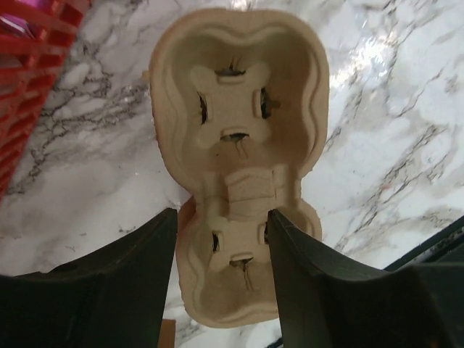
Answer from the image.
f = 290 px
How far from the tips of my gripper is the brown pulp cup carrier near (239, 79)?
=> Approx. 0.100 meters
